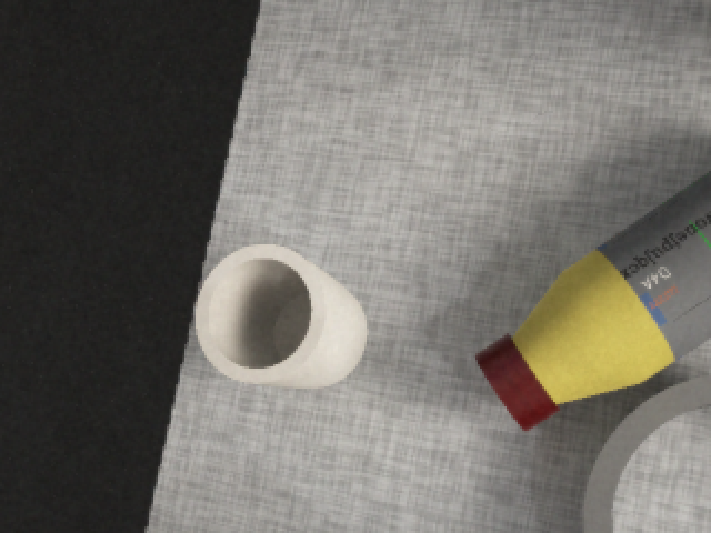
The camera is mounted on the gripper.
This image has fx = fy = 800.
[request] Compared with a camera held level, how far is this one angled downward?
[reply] 67°
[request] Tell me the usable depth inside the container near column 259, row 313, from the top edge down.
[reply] 2 inches
